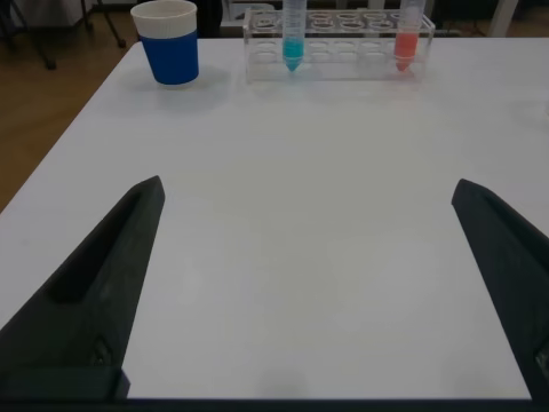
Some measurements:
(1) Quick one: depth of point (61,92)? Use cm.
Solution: roughly 204.7 centimetres
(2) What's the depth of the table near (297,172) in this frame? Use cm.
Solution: roughly 35.8 centimetres
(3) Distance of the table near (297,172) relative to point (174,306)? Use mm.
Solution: roughly 171 millimetres
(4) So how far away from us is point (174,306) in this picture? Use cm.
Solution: roughly 25.6 centimetres
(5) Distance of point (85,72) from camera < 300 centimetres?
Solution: yes
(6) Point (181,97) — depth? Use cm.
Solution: roughly 46.6 centimetres
